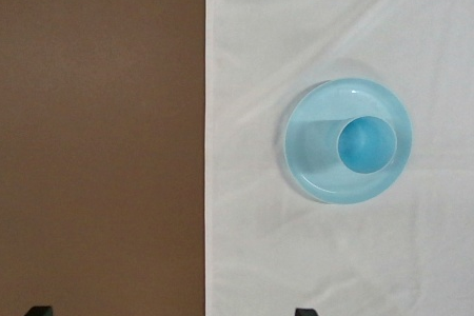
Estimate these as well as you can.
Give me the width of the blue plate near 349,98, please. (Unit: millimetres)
187
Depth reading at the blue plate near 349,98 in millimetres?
592
